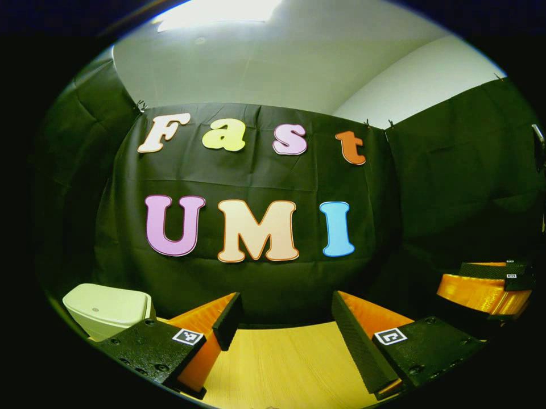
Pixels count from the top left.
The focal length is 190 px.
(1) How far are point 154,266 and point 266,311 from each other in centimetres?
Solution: Around 53.1 cm.
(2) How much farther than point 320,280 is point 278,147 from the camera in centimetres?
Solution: Around 16.4 cm.
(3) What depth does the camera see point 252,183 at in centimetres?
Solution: Around 78.5 cm.
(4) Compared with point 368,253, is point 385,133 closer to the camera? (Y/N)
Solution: N.
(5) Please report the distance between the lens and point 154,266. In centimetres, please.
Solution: Around 62.2 cm.
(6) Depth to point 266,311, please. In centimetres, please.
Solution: Around 64.0 cm.
